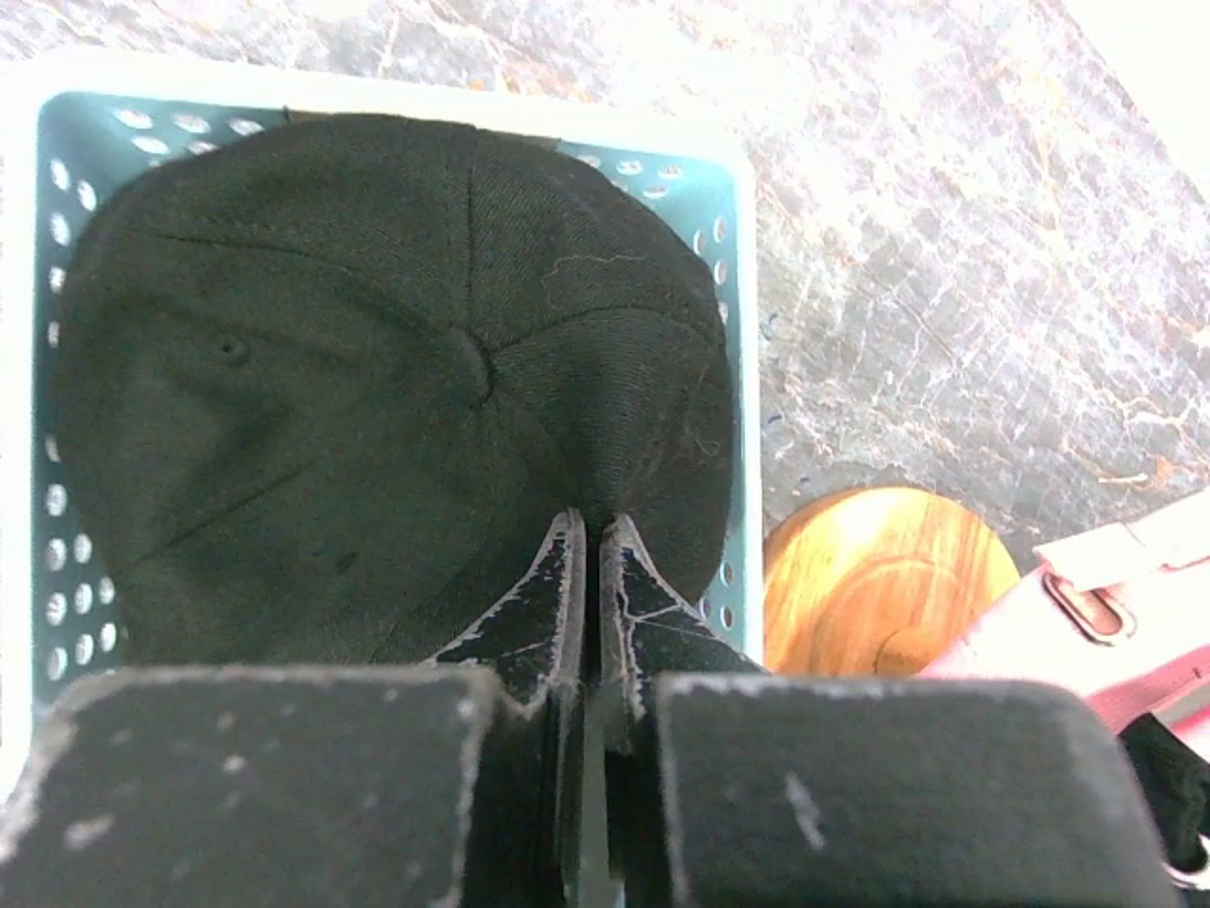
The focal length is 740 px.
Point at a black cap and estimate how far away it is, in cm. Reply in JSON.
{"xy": [363, 345], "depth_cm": 17.3}
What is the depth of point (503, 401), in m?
0.163
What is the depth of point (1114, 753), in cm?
3.3
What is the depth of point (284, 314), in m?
0.171
